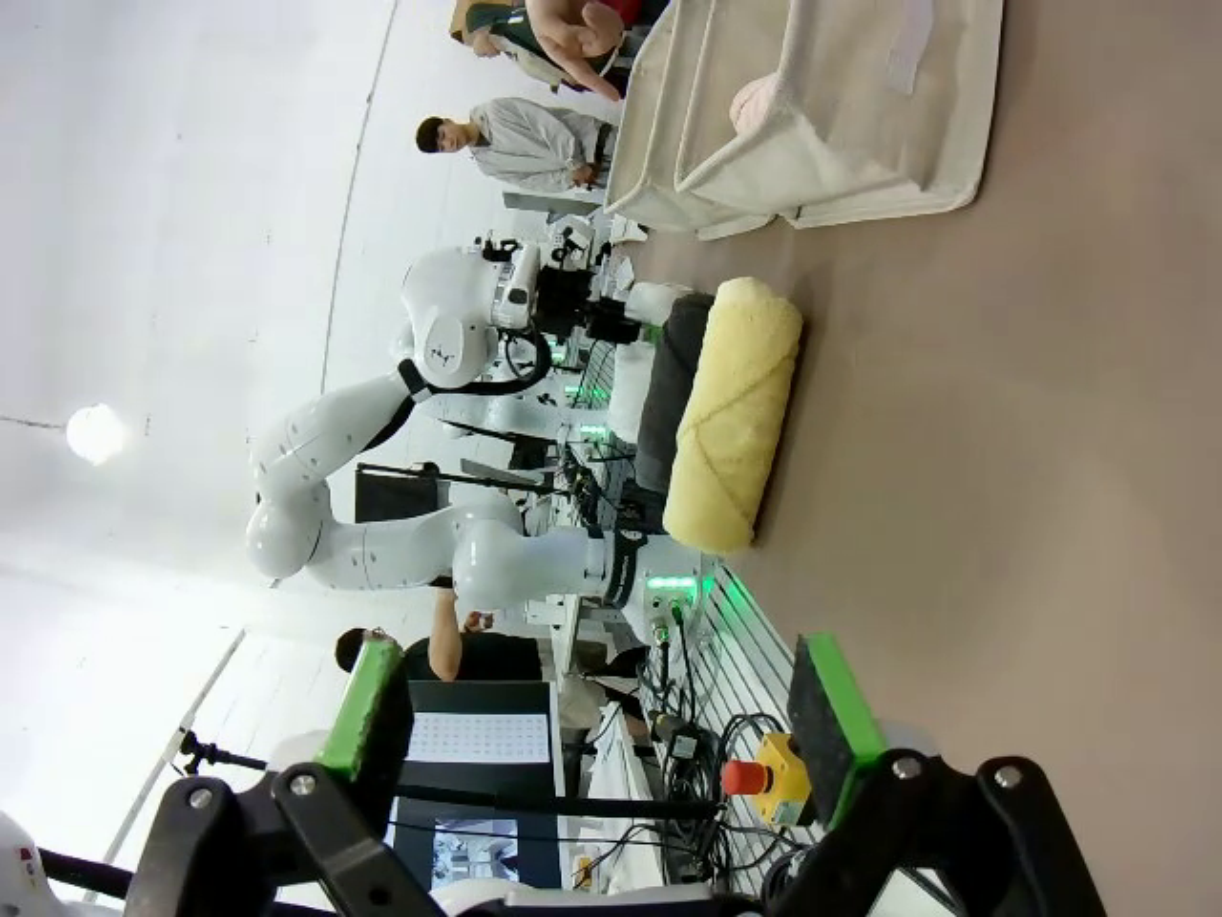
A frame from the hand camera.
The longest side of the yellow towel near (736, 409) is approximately 9.0 inches.
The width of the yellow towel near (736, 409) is 3.2 inches.
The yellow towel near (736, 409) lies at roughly 21.4 inches from the camera.
